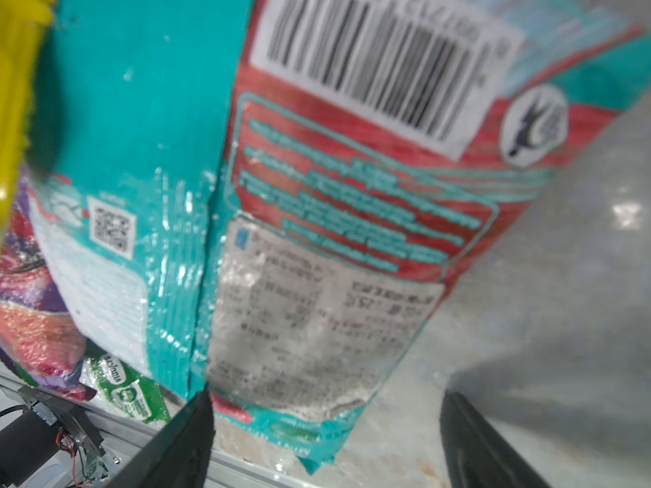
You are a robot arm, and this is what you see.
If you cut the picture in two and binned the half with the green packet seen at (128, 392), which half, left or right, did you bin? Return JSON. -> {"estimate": "left"}
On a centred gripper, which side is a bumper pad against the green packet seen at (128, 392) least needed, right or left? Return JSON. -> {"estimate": "right"}
